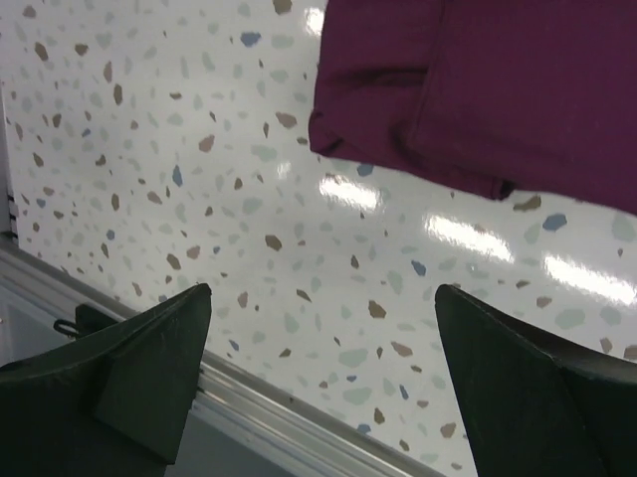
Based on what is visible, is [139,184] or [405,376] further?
[139,184]

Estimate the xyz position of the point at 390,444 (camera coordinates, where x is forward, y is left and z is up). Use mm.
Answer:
(398, -66, -205)

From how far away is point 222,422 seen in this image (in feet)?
1.60

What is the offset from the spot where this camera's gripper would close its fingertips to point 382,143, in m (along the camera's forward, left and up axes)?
(0.118, -0.040, 0.087)

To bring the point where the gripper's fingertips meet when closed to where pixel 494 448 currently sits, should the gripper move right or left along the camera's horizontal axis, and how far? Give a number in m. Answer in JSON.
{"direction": "right", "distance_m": 0.044}

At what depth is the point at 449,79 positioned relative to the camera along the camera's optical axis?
243 millimetres

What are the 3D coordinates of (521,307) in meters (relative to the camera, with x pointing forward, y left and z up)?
(0.304, -0.152, -0.049)

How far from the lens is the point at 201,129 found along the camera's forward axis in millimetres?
370

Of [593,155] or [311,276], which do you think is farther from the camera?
[311,276]

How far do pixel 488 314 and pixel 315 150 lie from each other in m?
0.23

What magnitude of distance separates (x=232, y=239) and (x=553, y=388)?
0.35 m

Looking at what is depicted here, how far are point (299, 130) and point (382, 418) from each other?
29.0 centimetres

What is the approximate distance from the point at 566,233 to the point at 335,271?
0.19 metres

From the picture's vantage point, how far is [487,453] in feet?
0.34

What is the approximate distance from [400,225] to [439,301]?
18.3 centimetres

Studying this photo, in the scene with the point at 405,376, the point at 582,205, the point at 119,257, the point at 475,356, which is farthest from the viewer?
the point at 119,257

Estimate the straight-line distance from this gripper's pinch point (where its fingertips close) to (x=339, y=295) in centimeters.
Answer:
22.0

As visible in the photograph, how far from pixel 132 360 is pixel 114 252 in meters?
0.44

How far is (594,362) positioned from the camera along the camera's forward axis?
0.237 ft

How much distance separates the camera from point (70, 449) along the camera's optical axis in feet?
0.22

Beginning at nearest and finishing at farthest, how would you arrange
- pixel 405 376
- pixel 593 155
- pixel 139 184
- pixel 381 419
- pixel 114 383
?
pixel 114 383, pixel 593 155, pixel 405 376, pixel 381 419, pixel 139 184

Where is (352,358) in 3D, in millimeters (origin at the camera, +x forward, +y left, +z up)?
(383, -26, -111)

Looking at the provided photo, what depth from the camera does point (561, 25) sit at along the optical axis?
22.0 cm

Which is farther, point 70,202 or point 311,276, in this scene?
point 70,202

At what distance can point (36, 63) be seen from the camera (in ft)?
1.41

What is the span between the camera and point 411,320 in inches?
13.62

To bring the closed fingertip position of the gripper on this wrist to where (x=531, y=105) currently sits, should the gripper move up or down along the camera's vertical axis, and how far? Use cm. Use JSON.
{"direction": "up", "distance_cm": 10.2}
